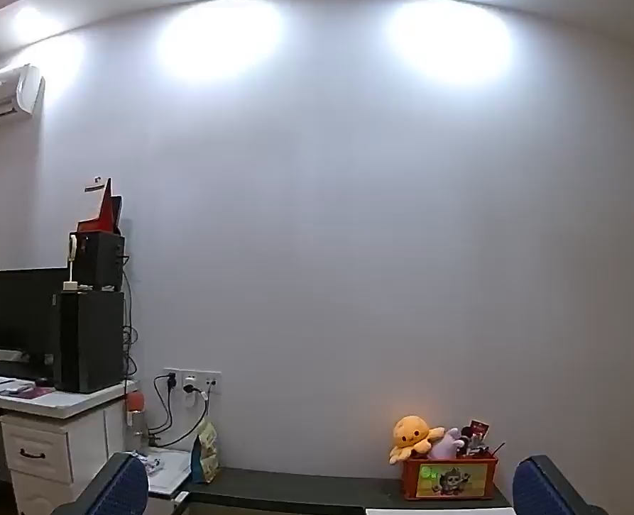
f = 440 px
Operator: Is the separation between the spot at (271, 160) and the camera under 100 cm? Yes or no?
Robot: no
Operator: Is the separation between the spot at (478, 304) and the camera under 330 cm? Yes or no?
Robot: yes
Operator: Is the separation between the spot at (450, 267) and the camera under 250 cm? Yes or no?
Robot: yes
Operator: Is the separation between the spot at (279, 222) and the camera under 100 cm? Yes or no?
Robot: no
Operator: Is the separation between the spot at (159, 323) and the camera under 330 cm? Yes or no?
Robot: yes
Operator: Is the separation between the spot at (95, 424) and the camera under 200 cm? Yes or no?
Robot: yes
